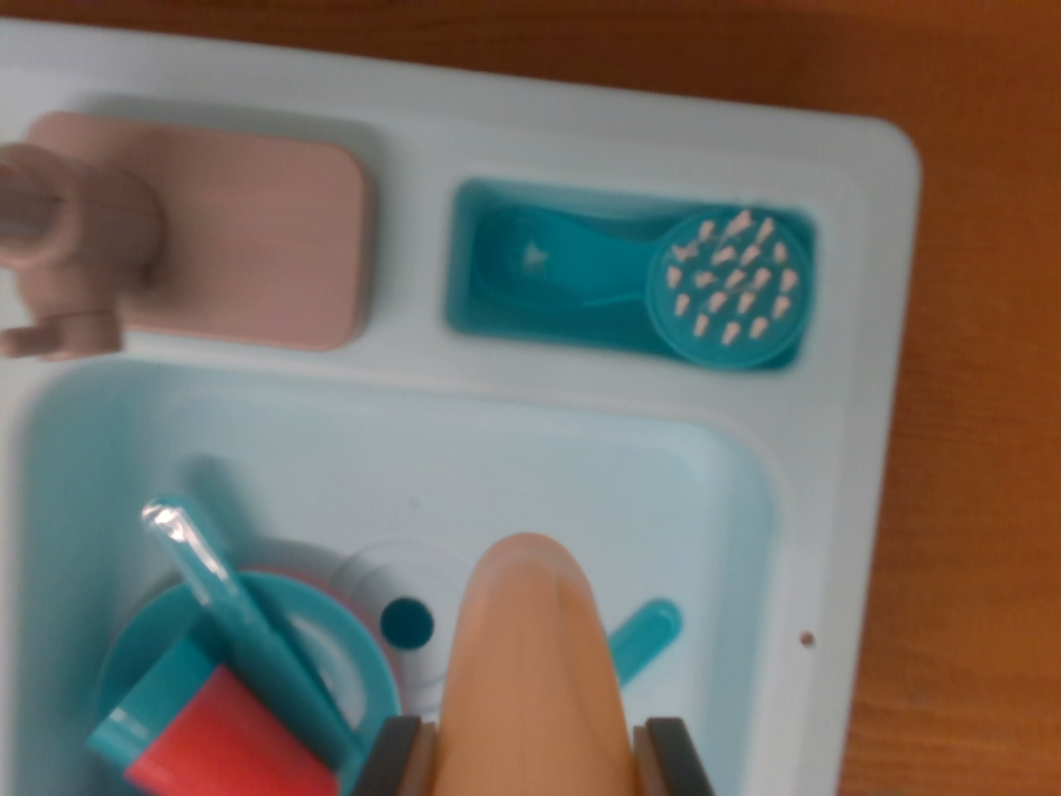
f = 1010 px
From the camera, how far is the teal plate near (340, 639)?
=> It's 320 mm away.
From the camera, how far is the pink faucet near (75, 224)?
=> It's 203 mm away.
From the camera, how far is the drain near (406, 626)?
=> It's 335 mm away.
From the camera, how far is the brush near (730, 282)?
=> It's 247 mm away.
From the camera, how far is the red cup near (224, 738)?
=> It's 298 mm away.
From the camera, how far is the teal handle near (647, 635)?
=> It's 326 mm away.
